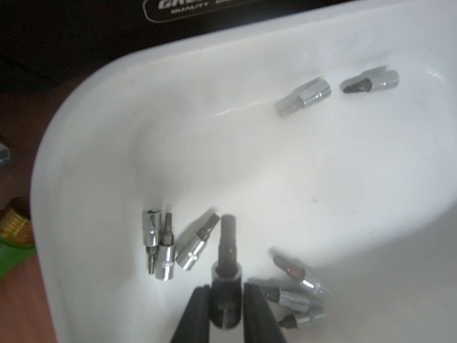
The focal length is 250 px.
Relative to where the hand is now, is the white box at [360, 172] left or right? From what I can see, right.
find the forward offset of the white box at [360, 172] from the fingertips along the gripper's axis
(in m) 0.077 m along the approach axis.
